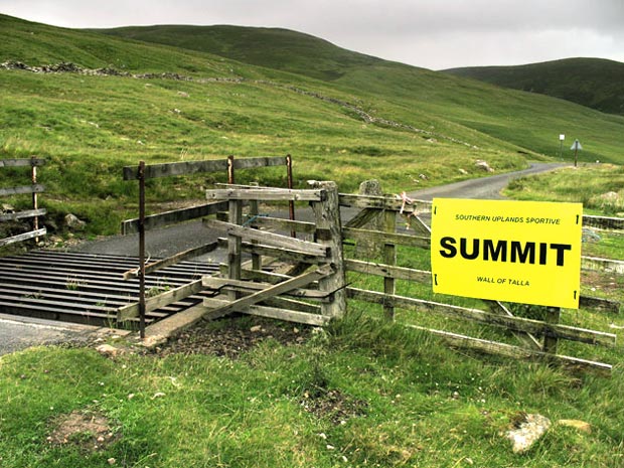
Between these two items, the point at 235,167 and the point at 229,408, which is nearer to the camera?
the point at 229,408

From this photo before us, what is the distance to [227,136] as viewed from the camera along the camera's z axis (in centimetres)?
3609

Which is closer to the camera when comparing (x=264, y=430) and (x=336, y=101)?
(x=264, y=430)

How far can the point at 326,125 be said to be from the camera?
50.0 m

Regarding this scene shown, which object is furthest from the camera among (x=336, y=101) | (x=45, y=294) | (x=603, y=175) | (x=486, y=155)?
(x=336, y=101)

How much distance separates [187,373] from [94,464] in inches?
64.1

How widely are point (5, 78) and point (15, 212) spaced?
3824 cm

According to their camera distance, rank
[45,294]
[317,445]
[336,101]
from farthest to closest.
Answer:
[336,101], [45,294], [317,445]

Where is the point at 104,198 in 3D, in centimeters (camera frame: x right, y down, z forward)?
(-656, -111, 1733)

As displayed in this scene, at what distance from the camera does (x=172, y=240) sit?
45.9ft

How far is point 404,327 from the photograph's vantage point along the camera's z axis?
6.76 metres

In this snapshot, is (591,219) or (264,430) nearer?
(264,430)

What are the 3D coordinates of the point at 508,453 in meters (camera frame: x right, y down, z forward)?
(1.65, 1.84, 4.61)

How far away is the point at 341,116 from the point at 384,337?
196 ft

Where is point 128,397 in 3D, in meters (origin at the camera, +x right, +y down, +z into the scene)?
(-1.74, 1.54, 5.20)

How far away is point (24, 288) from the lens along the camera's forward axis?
945 centimetres

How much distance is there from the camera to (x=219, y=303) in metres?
7.81

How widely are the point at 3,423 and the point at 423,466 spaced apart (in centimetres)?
351

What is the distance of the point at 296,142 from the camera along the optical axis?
3741 centimetres

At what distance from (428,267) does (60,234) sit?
937cm

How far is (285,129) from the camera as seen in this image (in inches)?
1745

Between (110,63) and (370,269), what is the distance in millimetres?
68154

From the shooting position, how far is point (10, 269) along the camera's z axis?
35.6 ft
